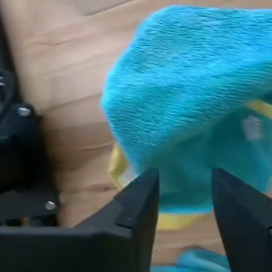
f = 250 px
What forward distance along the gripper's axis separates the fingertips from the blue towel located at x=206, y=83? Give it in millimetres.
around 58 mm
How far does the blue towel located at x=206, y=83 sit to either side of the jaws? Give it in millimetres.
right by 14 mm
